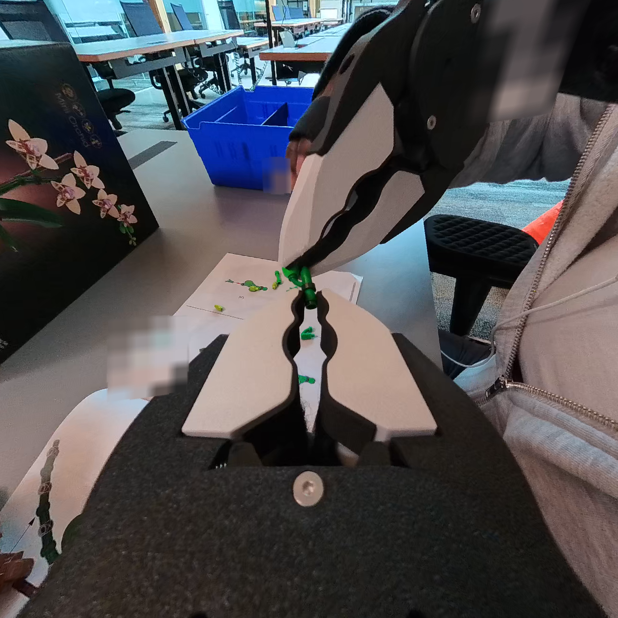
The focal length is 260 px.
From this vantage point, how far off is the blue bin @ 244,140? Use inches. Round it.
15
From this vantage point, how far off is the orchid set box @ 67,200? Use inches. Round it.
10
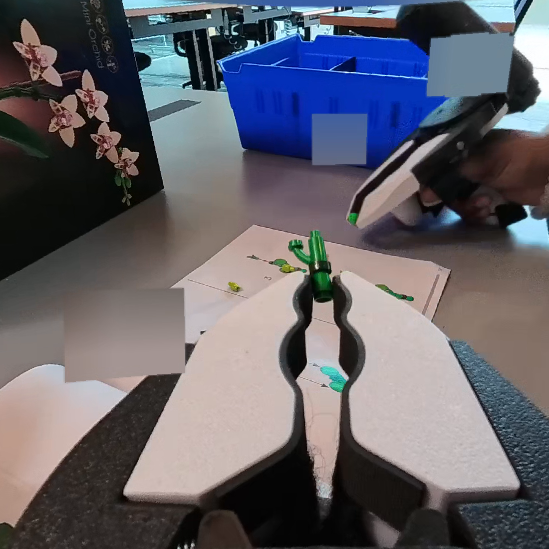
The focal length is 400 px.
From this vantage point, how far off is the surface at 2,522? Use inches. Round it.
6
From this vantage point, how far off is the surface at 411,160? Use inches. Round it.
12
